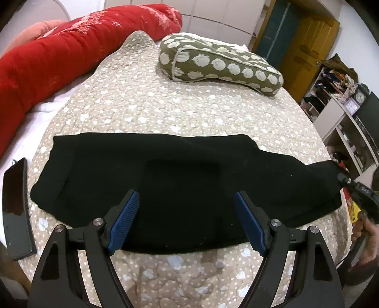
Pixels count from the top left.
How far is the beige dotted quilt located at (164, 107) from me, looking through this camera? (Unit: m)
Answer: 0.280
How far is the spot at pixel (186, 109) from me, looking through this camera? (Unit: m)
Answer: 0.287
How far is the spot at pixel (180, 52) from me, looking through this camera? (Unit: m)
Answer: 0.298
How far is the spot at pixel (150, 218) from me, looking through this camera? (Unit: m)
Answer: 0.139
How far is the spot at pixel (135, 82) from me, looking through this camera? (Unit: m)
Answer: 0.326
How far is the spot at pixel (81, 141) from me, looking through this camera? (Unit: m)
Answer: 0.160
